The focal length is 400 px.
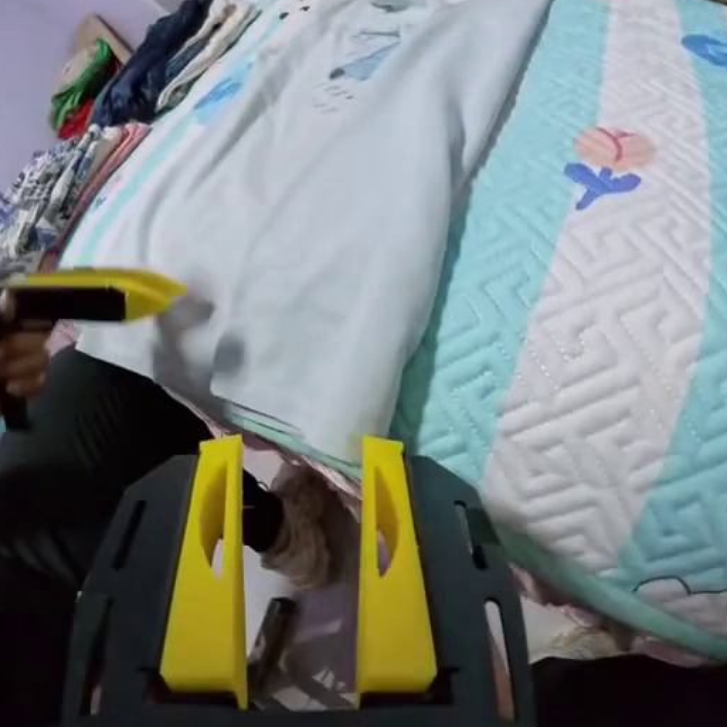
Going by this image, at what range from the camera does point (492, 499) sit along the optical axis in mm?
182

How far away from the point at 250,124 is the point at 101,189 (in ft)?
1.320

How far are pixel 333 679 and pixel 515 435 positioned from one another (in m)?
0.752

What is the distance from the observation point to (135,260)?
39.0 centimetres

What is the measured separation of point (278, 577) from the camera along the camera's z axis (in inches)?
29.86

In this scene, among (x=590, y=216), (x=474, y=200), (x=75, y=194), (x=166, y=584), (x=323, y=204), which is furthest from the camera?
(x=75, y=194)

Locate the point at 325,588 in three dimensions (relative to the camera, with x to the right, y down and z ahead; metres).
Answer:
(-0.070, 0.456, 0.725)

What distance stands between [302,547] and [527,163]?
0.669 m

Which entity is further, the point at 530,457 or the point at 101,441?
the point at 101,441

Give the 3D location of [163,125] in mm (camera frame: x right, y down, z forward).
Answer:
(-350, -468, 637)

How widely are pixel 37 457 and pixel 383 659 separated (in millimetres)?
411

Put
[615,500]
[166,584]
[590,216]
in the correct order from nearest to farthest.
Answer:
[166,584]
[615,500]
[590,216]

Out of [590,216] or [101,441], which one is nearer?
[590,216]

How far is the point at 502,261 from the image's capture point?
202 mm

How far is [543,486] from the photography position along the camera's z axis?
170 mm

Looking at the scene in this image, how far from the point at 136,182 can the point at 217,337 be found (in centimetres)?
44.0

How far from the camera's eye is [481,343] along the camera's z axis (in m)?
0.195

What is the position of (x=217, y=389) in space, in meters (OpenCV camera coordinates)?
(-0.103, 0.016, 0.270)

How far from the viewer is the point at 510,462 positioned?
180 mm

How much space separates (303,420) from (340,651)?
0.685 meters

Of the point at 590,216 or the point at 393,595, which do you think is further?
the point at 590,216

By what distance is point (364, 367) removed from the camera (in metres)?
0.202

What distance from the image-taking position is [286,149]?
0.364 m
